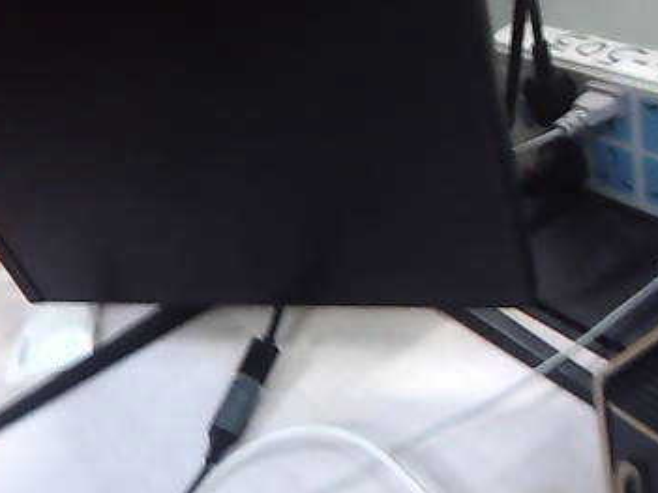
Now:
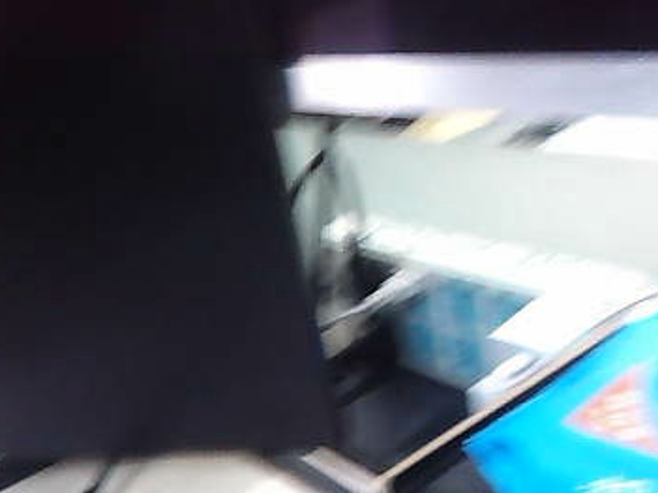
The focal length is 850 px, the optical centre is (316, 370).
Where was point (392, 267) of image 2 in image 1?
[586, 79]
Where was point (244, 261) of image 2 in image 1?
[439, 109]
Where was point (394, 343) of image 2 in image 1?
[583, 163]
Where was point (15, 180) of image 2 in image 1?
[189, 26]
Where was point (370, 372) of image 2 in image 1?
[553, 194]
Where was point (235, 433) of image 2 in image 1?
[420, 285]
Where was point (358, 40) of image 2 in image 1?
out of view
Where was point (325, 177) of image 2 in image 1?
out of view
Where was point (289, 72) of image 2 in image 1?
out of view
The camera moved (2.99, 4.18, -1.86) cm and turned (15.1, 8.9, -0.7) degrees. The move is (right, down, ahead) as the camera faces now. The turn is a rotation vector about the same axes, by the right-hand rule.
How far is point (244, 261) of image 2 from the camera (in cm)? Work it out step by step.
Same point in image 1: (439, 109)
Lens distortion: small
With the camera's turn undone = (439, 109) rotated by (-15.1, -8.9, 0.7) degrees = (305, 343)
Parallax in y = 343 - 261 = 82 px
Pixels from centre = 343 - 370 = -27 px
Depth = (focal length × move down - pixels from centre × move ahead) / parallax = (850 × 4.18 - (-27) × (-1.86)) / 82 = (3553 - 50.22) / 82 = 3502.78 / 82 = 42.7 cm
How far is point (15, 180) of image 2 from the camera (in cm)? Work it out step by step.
Same point in image 1: (189, 26)
Lens distortion: small
With the camera's turn undone = (189, 26) rotated by (-15.1, -8.9, 0.7) degrees = (65, 258)
Parallax in y = 258 - 180 = 78 px
Pixels from centre = 258 - 370 = -112 px
Depth = (focal length × move down - pixels from centre × move ahead) / parallax = (850 × 4.18 - (-112) × (-1.86)) / 78 = (3553 - 208.32) / 78 = 3344.68 / 78 = 42.9 cm
